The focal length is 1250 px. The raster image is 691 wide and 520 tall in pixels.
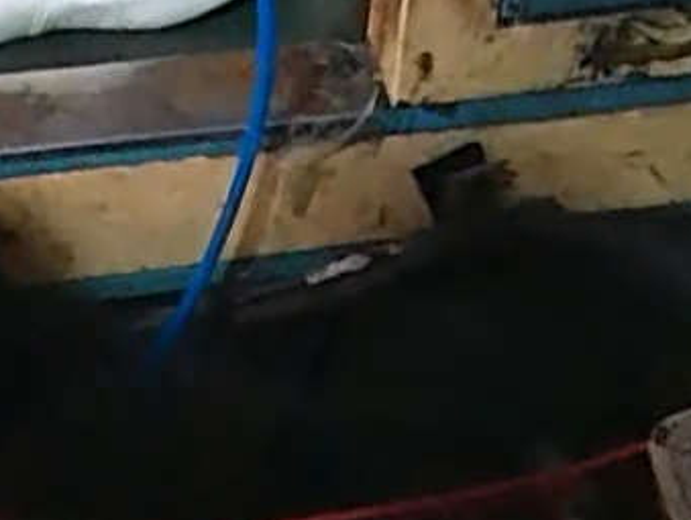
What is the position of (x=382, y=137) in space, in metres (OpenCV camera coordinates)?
(0.025, -0.083, 0.856)

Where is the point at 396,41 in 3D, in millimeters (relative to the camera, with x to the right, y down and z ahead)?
(32, -140, 804)

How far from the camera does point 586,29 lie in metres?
0.829

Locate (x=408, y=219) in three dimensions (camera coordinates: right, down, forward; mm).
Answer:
(46, -30, 913)

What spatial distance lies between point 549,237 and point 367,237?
13.8cm

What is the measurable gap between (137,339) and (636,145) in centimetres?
41.8

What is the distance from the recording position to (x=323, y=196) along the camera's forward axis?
0.884m

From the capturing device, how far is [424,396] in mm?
1053

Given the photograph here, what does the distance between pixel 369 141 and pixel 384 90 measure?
0.122 ft

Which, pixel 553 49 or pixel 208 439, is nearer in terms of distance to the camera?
pixel 553 49

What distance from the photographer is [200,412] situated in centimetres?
105.5

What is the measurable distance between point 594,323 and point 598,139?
0.490 feet

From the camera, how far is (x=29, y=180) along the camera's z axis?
81.2cm

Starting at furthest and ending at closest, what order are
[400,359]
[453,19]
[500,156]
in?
[400,359]
[500,156]
[453,19]

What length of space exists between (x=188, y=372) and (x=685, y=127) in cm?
43.4

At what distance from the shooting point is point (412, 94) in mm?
842

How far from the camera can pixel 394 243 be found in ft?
3.052

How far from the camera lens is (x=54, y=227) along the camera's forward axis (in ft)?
2.787

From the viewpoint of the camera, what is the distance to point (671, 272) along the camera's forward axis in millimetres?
1008

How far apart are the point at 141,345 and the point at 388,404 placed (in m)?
0.216

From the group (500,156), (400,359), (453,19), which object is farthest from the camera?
(400,359)

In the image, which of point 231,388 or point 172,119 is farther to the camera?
point 231,388
